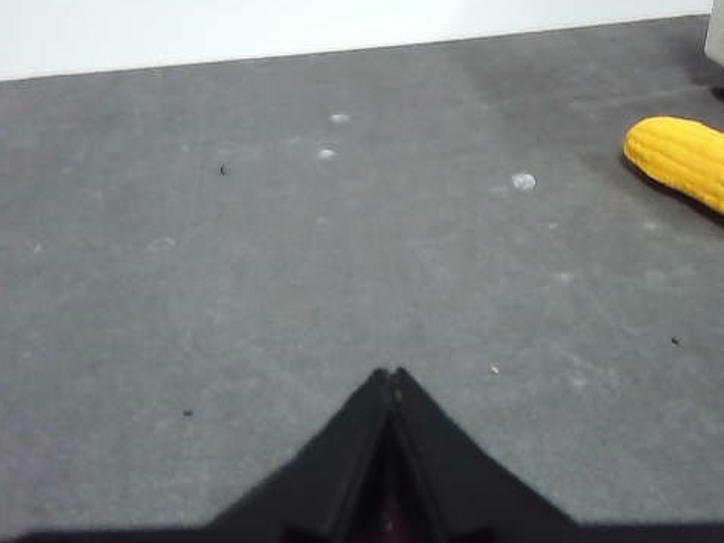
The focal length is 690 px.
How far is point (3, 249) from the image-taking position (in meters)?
0.430

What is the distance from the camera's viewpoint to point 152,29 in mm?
703

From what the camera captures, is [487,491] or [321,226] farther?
[321,226]

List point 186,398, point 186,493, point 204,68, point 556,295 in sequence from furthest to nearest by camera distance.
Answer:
point 204,68, point 556,295, point 186,398, point 186,493

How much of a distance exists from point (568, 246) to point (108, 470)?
25.7 centimetres

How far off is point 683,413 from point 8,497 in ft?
0.874

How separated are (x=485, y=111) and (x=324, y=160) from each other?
0.489ft

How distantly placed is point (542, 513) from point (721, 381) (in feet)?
0.827

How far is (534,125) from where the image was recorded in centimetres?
53.1

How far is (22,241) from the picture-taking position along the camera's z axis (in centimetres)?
43.8

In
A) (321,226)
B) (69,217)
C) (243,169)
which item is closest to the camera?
(321,226)

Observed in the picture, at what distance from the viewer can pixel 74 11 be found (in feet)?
2.245

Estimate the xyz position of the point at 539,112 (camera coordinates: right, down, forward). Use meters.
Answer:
(0.142, -0.128, 0.551)

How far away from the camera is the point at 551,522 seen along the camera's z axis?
0.259ft

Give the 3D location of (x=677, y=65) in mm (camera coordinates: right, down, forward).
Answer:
(284, -186, 616)

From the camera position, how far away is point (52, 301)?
1.248ft

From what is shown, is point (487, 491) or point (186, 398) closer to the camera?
point (487, 491)

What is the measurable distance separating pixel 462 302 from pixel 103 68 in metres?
0.531

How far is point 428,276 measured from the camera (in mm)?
373

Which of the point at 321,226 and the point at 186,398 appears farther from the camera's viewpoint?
the point at 321,226

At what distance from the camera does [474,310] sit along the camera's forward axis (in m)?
0.346

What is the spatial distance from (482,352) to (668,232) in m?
0.150

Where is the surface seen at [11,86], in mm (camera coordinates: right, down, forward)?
(-343, -182, 696)
